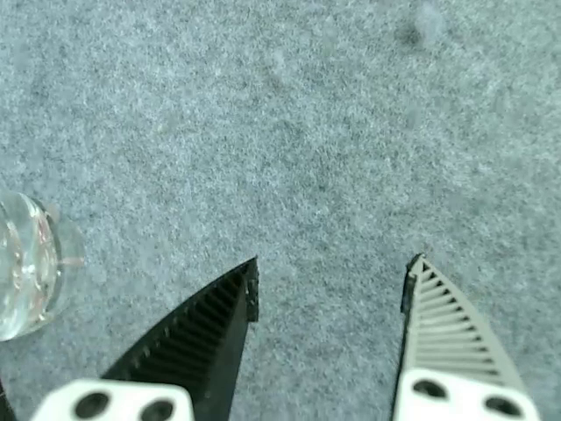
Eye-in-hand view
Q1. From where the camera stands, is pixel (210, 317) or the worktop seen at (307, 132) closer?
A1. Pixel (210, 317).

